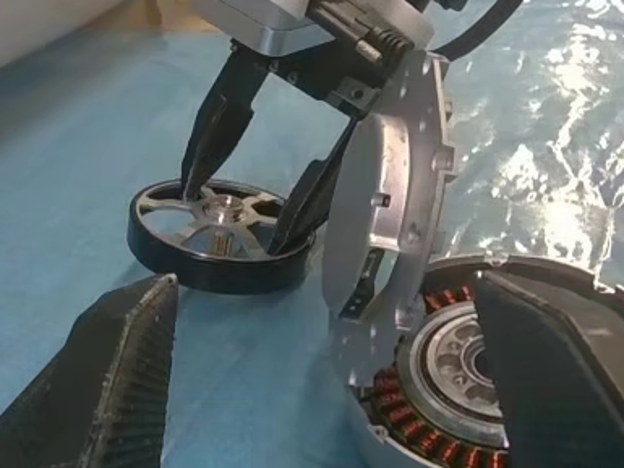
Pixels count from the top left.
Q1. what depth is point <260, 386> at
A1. 235 mm

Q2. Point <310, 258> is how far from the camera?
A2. 289 mm

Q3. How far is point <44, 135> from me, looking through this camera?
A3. 471 mm

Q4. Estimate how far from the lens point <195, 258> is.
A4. 257 mm

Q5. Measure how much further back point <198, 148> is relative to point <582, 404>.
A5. 206 mm

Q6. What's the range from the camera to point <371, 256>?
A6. 166 mm

